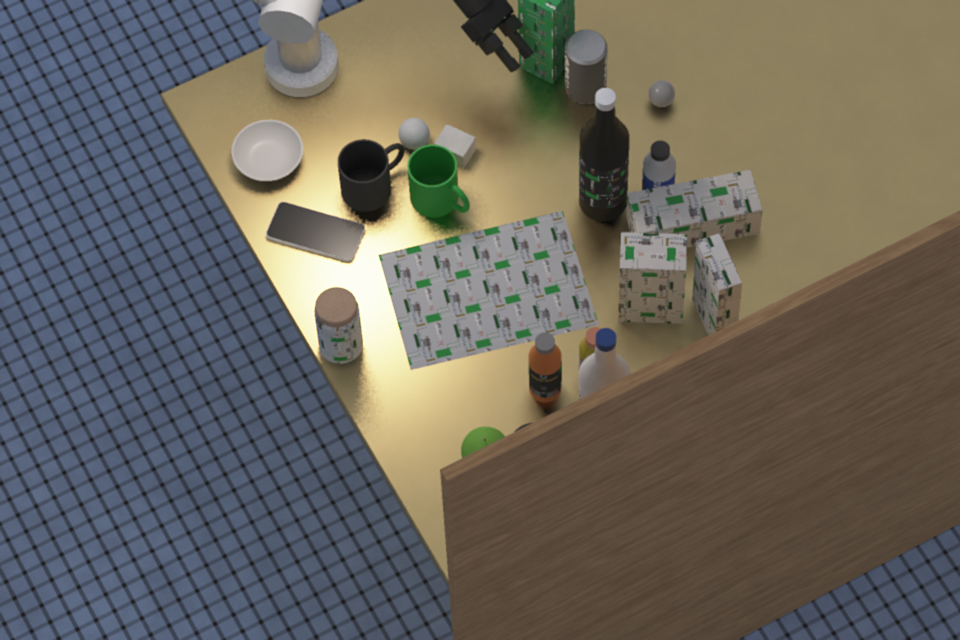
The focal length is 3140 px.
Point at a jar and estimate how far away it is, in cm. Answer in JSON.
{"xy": [338, 325], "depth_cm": 466.2}
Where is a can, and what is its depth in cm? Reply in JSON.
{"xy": [585, 65], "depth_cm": 487.9}
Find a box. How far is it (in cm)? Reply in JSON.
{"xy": [715, 285], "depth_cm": 462.2}
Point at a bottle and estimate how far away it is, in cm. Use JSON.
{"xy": [545, 369], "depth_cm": 463.8}
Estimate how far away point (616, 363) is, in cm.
449.5
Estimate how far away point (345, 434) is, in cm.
551.1
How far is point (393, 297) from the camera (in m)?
4.822
